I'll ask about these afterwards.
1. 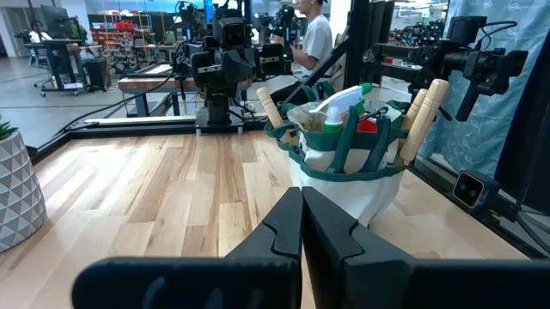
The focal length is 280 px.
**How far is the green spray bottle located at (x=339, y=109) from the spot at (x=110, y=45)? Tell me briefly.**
449.1 cm or so.

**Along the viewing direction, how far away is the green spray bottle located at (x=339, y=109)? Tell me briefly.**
Around 30.2 cm.

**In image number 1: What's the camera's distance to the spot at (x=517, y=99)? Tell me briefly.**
Maybe 195.0 cm.

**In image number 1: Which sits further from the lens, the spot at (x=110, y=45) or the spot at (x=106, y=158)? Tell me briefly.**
The spot at (x=110, y=45), by depth.

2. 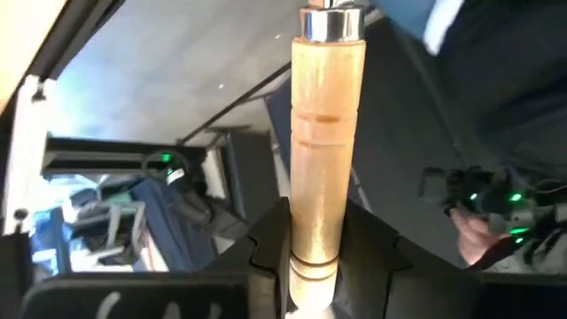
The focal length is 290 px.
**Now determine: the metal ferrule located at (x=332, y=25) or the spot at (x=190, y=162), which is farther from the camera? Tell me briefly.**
That would be the spot at (x=190, y=162).

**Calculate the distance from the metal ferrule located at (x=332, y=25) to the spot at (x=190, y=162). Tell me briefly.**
Around 46.4 cm, point to point.

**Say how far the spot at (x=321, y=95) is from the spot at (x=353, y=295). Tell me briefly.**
Just about 5.4 cm.

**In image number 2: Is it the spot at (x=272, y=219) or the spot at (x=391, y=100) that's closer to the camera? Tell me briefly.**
It's the spot at (x=272, y=219).

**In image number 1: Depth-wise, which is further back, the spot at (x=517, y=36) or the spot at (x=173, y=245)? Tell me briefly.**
It's the spot at (x=517, y=36).

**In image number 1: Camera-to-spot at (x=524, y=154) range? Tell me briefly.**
Approximately 192.5 cm.

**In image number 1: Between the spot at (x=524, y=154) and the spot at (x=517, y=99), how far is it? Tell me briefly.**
My estimate is 39.8 cm.

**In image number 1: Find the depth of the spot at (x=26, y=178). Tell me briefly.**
Its depth is about 35.0 cm.

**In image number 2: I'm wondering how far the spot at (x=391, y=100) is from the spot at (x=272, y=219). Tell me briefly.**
The distance is about 177.8 cm.

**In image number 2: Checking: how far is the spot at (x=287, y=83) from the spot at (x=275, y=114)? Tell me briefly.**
25.8 cm

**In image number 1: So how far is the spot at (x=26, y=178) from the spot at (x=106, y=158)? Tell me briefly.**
Just about 20.7 cm.

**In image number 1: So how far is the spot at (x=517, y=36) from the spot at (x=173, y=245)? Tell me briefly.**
Roughly 242.2 cm in a straight line.

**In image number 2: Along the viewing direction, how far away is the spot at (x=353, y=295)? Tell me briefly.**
Estimated at 7.8 cm.

